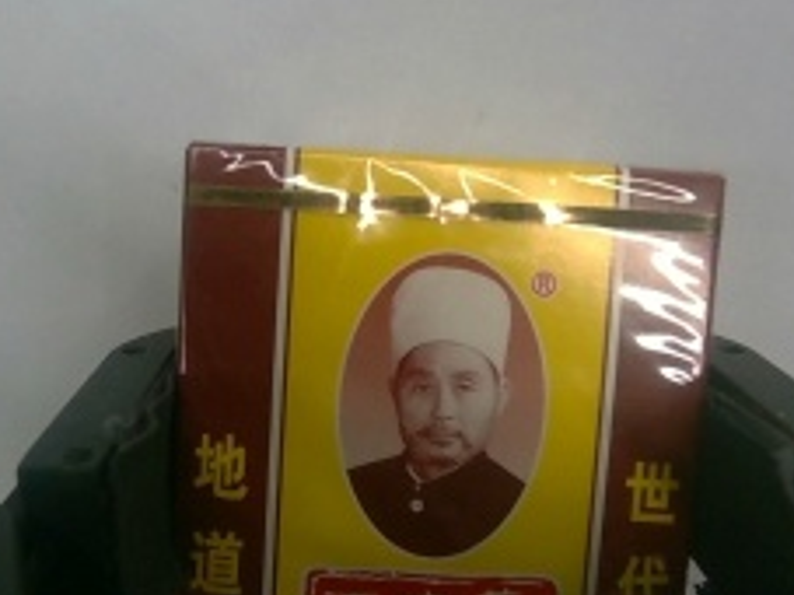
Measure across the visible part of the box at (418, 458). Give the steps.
Physical size ≈ 5.4 cm
Opposite edges: (178, 448), (695, 470)
Size in pixels = sqrt((695 - 178)^2 + (470 - 448)^2) = 517 px
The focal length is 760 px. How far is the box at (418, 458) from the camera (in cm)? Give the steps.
Distance = focal length * physical size / size in pixels = 760 * 5.4 / 517 = 7.9 cm
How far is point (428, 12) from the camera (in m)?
0.11
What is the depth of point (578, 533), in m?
0.08
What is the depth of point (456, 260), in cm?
7.6
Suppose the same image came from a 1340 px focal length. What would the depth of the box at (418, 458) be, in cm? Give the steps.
Distance = focal length * physical size / size in pixels = 1340 * 5.4 / 517 = 14.0 cm
